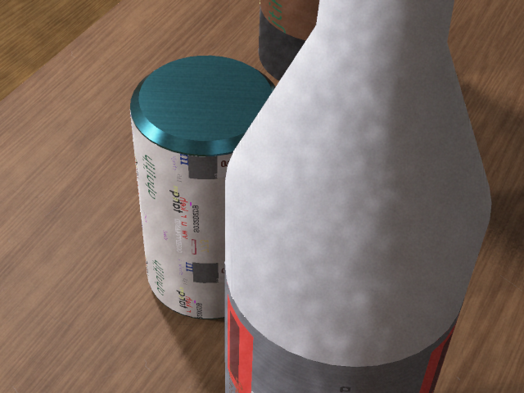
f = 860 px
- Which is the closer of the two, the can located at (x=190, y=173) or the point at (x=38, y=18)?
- The can located at (x=190, y=173).
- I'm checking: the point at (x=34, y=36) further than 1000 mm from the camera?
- Yes.
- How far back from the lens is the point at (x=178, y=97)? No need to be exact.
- 370 mm.
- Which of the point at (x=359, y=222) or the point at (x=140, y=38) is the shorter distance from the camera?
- The point at (x=359, y=222).
